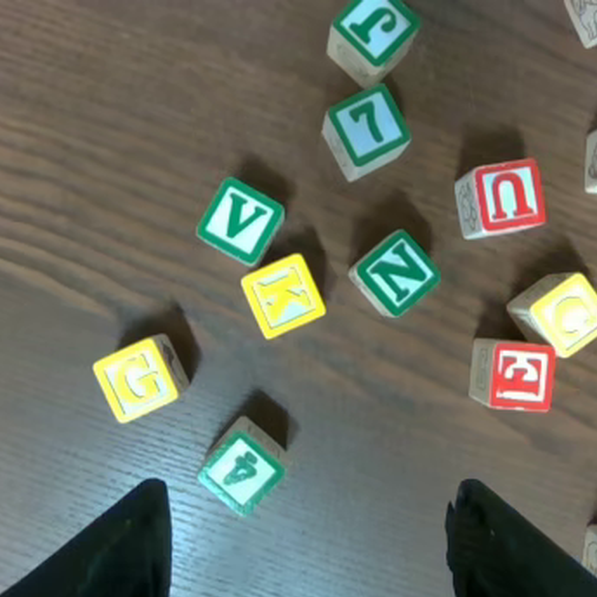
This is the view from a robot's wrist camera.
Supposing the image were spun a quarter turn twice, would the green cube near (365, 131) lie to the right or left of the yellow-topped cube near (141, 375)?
left
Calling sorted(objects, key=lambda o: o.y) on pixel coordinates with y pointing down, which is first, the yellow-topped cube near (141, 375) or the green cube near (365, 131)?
the green cube
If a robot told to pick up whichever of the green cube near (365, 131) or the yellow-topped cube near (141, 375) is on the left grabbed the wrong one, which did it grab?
the green cube
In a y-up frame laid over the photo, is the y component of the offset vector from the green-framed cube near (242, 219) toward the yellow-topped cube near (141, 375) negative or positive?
negative
